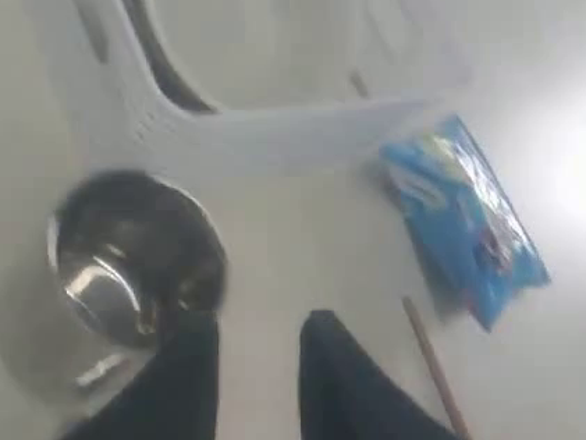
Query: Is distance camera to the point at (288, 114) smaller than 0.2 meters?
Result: No
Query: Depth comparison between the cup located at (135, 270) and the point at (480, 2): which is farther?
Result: The point at (480, 2)
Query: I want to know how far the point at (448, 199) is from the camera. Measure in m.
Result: 0.425 meters
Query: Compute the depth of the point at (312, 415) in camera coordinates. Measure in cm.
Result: 10.4 centimeters
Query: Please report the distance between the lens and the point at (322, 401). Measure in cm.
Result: 9.5 centimeters
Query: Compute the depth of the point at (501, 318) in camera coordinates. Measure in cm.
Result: 47.2 centimeters
